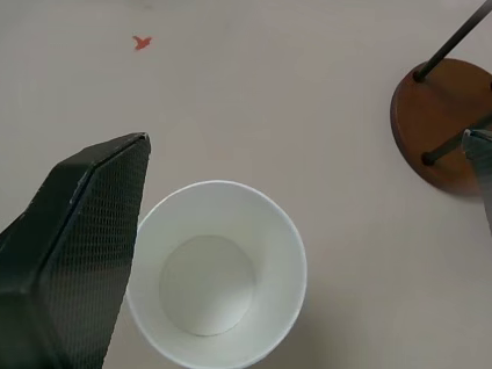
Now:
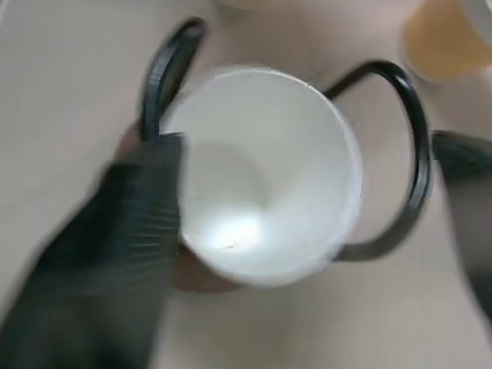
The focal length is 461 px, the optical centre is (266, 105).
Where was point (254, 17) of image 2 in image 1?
out of view
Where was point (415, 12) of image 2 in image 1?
out of view
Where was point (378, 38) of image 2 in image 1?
out of view
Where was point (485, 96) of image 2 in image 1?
out of view
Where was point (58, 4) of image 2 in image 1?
out of view
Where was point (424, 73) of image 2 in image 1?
out of view
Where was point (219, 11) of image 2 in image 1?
out of view
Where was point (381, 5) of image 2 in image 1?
out of view
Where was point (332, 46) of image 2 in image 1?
out of view
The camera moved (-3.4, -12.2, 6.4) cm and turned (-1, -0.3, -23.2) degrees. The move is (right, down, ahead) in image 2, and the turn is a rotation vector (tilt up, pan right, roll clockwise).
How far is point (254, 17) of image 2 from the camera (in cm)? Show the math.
In image 1: out of view, so can't triangulate
Depth by eye ≈ 28.5 cm
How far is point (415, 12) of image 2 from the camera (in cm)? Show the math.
In image 1: out of view, so can't triangulate
Depth by eye ≈ 30.2 cm
